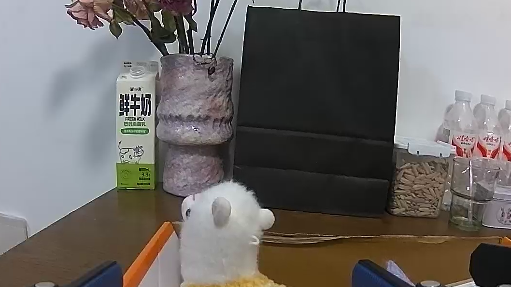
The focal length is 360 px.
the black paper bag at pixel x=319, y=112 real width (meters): 0.254
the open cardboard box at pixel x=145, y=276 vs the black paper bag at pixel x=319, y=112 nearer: open cardboard box
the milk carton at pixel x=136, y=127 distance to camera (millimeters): 622
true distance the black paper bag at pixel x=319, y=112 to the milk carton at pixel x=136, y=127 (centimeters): 31.6
